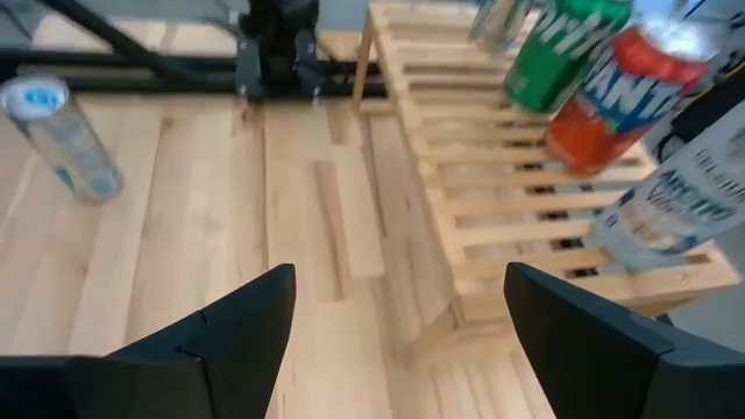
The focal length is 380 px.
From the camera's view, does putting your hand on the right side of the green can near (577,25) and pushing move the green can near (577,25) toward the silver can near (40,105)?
yes
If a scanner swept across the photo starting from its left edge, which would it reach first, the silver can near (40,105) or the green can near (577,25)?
the silver can
